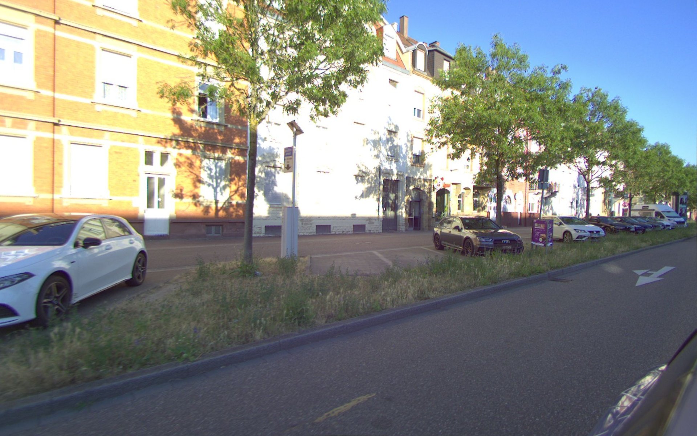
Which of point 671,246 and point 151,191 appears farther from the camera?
point 671,246

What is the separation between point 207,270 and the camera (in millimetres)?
8090

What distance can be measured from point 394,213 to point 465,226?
12.0 meters

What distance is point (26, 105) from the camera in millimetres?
12354

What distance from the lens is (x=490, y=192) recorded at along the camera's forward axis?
33655 millimetres

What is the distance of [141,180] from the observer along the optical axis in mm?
14840

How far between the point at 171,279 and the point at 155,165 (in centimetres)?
942

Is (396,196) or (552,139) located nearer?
(552,139)

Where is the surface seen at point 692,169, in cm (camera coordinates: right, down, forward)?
(3913, -477, 4045)

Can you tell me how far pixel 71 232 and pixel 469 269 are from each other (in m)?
7.48

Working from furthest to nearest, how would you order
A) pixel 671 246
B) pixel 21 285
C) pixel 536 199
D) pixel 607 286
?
1. pixel 536 199
2. pixel 671 246
3. pixel 607 286
4. pixel 21 285

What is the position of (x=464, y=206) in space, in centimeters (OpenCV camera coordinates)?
(1022, -62, 3051)

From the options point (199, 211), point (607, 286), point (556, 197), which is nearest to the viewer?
point (607, 286)

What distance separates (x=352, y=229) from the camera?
2210 centimetres

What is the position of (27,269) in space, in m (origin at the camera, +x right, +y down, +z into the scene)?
(-3.79, 0.64, 4.32)

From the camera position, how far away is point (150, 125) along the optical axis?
14997mm

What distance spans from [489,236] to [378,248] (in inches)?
183

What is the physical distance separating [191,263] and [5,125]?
27.1ft

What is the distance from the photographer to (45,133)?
12.7 meters

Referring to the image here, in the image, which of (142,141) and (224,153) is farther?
(224,153)

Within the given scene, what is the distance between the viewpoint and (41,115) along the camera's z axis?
1255 centimetres

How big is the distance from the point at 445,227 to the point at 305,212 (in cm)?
817

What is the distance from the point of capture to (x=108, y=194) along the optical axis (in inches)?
555
